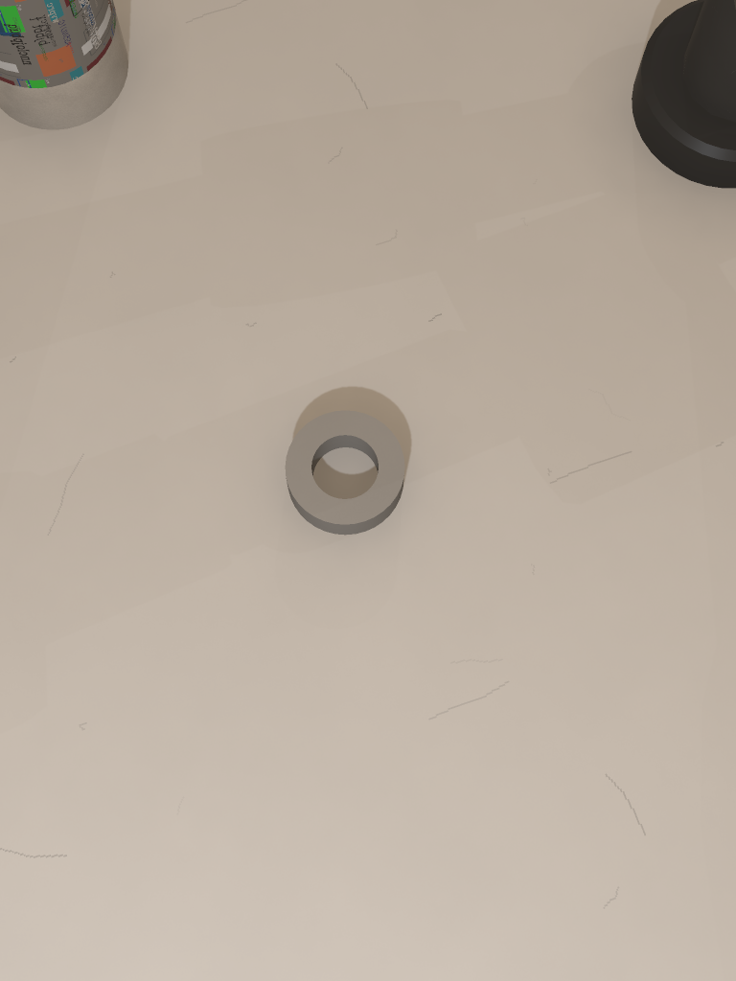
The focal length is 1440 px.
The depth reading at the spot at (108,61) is 73.7 centimeters.
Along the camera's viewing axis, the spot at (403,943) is 64.5 centimeters out.
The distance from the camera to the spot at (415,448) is 71.1 centimeters.
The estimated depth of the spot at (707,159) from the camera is 72.5 centimeters.
